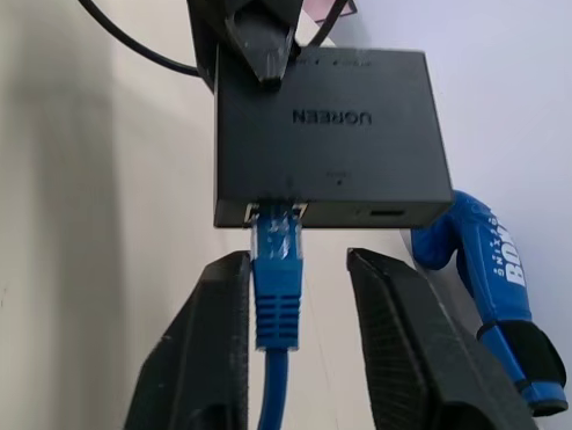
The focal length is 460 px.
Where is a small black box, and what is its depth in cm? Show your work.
Position in the image: (344, 143)
Edge pixels: (217, 137), (440, 137)
Span in the image = 440 - 217 = 223 px
Actual span ≈ 5.7 cm
Distance from the camera = focal length · actual span / span in the image = 460 · 5.7 / 223 = 11.8 cm
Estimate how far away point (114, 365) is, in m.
0.19
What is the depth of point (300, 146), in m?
0.11
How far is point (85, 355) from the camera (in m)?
0.18
